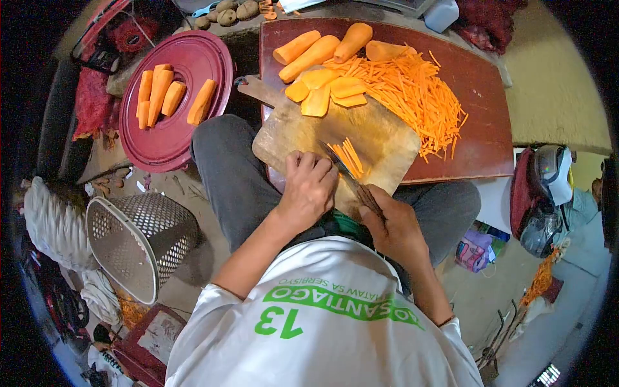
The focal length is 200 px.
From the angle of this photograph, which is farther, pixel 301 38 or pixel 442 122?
pixel 442 122

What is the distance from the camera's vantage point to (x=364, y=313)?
225 mm

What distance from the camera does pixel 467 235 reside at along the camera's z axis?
97.7cm

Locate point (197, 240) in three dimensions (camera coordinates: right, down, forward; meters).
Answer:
(-0.546, 0.172, 0.778)

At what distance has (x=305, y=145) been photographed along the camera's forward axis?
366 millimetres

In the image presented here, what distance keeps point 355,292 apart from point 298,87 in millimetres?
367

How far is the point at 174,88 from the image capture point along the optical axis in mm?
353

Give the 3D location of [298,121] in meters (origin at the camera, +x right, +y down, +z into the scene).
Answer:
(-0.034, -0.157, 0.356)

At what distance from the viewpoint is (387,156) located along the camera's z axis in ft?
1.24

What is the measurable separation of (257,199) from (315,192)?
12.0cm

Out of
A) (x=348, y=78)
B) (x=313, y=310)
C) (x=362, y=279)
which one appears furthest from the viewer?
(x=348, y=78)

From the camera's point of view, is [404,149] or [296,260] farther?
[404,149]

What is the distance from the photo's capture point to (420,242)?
0.28 metres

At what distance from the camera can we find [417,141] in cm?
37.6

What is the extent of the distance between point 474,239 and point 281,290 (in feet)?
4.00

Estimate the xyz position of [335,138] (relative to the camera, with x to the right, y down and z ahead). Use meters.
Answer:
(0.036, -0.124, 0.365)

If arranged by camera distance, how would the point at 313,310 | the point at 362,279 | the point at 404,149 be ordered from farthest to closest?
the point at 404,149 → the point at 362,279 → the point at 313,310

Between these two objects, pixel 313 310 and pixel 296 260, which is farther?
pixel 296 260

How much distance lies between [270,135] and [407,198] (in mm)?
347

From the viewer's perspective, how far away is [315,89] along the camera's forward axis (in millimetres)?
334

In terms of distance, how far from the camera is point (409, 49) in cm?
33.4

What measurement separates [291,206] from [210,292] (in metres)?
0.21

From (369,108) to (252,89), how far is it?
239 millimetres
